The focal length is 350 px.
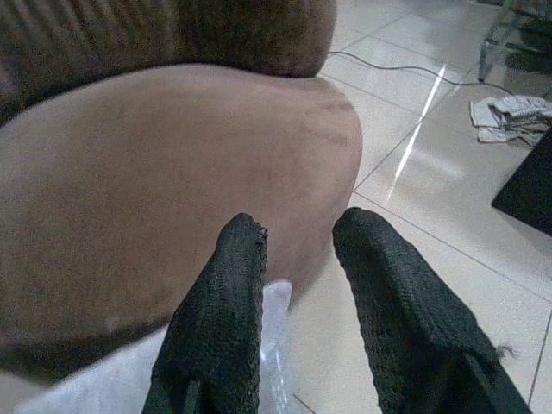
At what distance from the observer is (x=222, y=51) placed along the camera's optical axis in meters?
0.748

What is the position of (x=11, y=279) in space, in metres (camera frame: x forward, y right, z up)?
(0.385, -0.300, -0.076)

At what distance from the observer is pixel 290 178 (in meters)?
0.512

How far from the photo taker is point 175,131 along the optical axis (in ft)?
1.763

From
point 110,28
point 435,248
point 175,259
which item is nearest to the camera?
point 175,259

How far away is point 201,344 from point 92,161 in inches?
19.84

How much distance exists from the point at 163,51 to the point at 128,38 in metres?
0.076

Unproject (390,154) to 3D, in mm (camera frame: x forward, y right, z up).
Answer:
(1212, 383, 197)

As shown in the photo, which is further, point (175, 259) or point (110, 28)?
point (110, 28)

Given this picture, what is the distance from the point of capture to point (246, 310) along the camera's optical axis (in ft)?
0.213

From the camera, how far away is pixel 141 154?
497 mm

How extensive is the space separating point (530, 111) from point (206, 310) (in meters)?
1.573

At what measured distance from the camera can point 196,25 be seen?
2.353ft

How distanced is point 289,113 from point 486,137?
103.4 cm

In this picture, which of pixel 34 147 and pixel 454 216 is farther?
pixel 454 216

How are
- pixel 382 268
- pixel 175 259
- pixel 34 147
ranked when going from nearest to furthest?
pixel 382 268, pixel 175 259, pixel 34 147

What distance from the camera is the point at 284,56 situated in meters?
0.718

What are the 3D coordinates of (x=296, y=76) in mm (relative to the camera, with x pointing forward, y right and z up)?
(751, 34, 293)

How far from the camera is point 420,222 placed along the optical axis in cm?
101.9

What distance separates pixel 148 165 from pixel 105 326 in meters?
0.215

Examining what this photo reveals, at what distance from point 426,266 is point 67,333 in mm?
428

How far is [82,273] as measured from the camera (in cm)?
39.1

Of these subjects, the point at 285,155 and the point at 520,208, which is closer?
the point at 285,155
